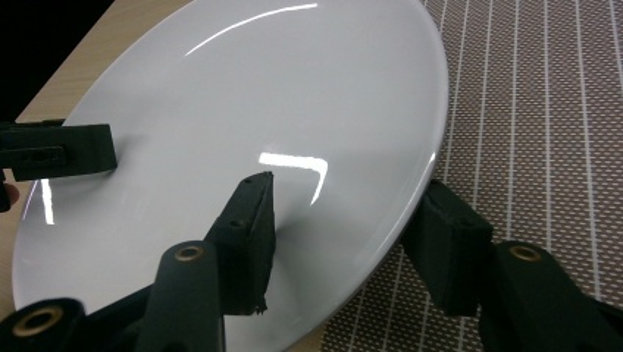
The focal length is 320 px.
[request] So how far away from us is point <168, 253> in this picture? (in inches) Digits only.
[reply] 2.6
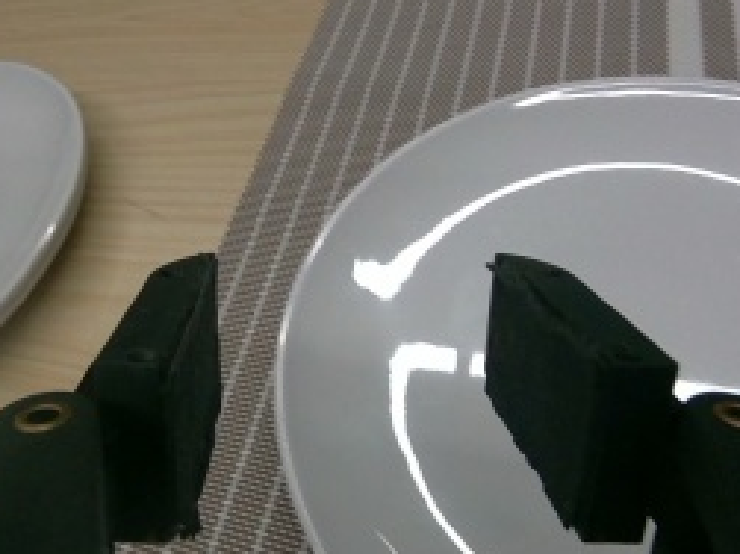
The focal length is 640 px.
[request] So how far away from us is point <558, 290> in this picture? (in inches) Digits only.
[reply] 3.5
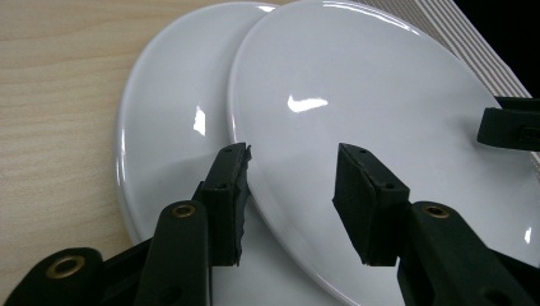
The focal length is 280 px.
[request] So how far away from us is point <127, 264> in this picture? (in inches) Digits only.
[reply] 2.6
